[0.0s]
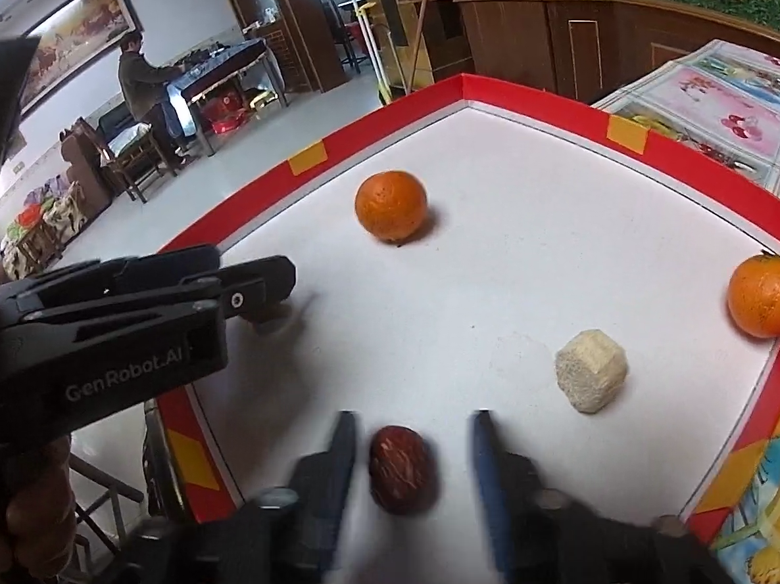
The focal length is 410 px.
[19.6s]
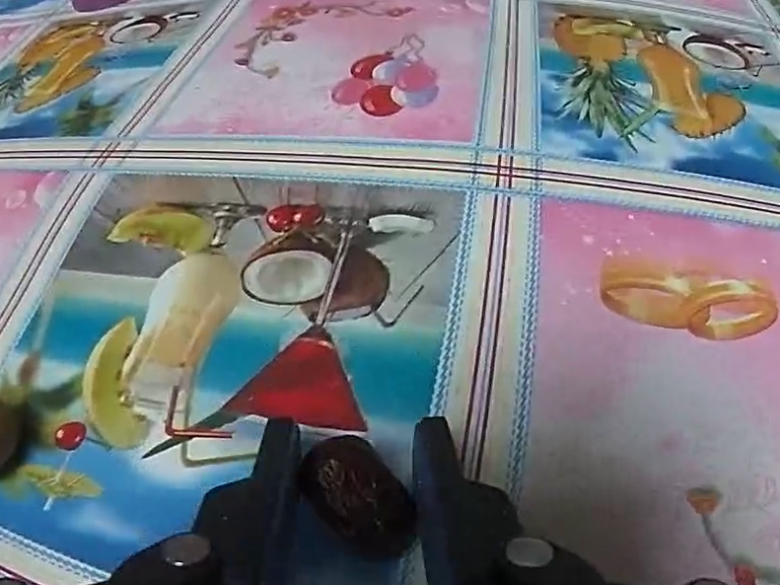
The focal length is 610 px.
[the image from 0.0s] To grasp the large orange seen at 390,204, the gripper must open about 3 centimeters.
